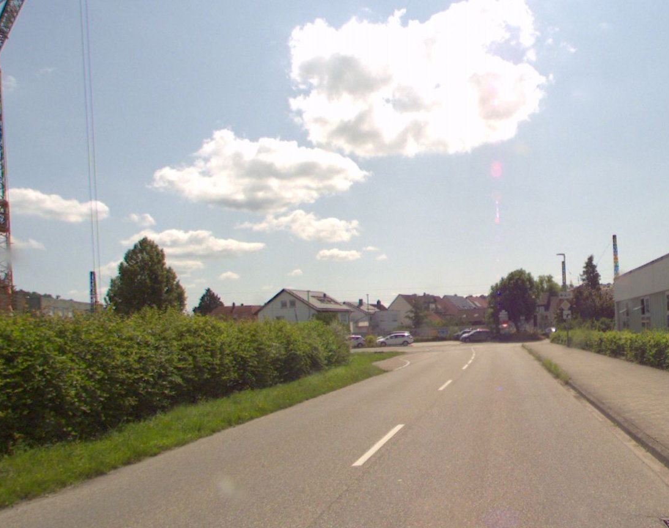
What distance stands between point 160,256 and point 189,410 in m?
49.5

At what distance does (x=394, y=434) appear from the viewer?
8914 millimetres

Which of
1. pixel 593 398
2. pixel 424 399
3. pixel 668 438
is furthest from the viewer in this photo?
pixel 424 399

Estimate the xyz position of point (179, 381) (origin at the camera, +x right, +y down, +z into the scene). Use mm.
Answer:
(-3167, 2597, 14164)

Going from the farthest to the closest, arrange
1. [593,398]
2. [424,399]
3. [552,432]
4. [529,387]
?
[529,387]
[424,399]
[593,398]
[552,432]

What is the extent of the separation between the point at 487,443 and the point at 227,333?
11456mm

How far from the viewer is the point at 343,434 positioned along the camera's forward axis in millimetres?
9420

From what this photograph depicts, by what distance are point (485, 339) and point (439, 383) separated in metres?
55.4

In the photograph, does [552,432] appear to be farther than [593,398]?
No

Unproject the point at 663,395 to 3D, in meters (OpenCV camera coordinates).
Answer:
(6.29, 2.45, 10.09)

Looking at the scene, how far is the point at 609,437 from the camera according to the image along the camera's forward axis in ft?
24.3

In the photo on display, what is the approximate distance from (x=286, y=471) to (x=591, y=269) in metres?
56.3

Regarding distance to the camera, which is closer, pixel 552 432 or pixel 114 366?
pixel 552 432

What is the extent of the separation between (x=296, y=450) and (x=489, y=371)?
1477 centimetres

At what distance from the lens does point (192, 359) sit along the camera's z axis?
1547 centimetres

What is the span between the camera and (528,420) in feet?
30.9

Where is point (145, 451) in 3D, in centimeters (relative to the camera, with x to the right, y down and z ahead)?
(-264, 277, 959)

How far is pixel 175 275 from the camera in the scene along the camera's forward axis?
205 ft

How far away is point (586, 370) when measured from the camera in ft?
59.1

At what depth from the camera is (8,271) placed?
5960 centimetres

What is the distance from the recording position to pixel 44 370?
421 inches

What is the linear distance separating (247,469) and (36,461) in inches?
127

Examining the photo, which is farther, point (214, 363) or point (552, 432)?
point (214, 363)
